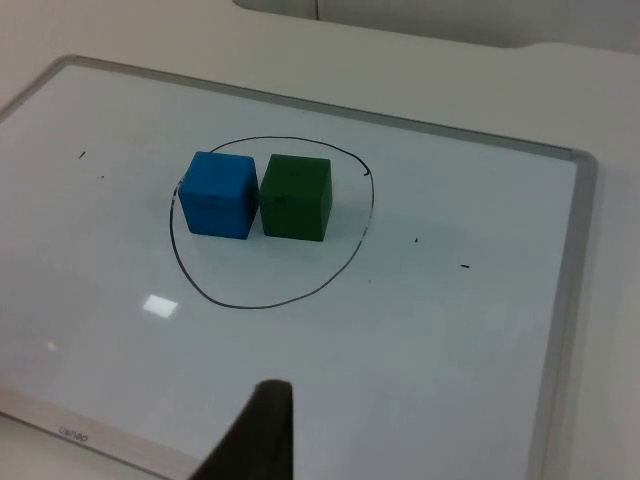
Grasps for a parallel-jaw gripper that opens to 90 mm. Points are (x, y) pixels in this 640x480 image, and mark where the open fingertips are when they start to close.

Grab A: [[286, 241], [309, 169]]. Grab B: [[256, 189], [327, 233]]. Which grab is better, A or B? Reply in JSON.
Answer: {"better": "A", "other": "blocked"}

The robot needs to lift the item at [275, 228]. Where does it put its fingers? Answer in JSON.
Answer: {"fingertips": [[311, 240], [338, 176]]}

